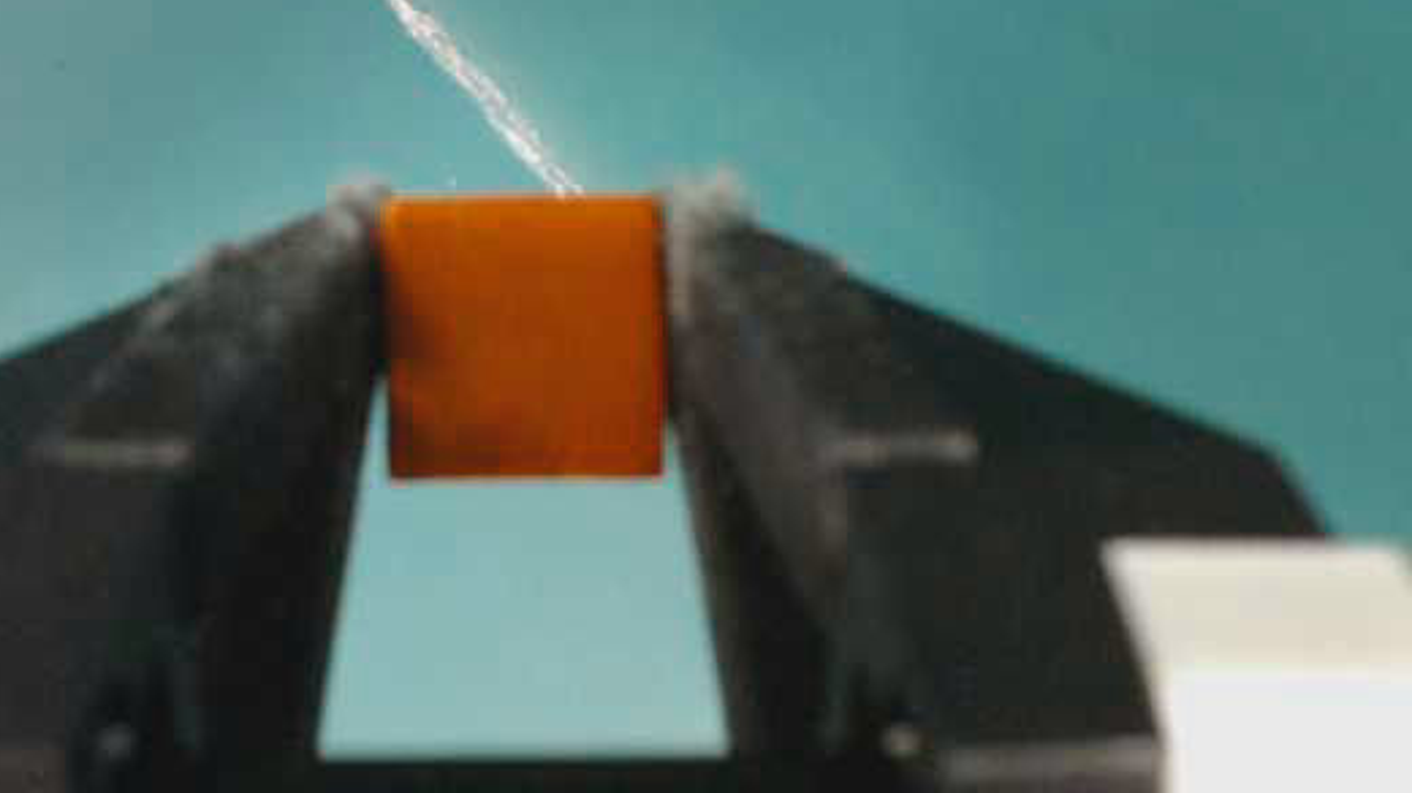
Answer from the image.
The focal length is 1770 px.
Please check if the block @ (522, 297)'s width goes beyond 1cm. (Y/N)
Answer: Y
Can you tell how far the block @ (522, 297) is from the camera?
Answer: The range from the camera to the block @ (522, 297) is 15.0cm.
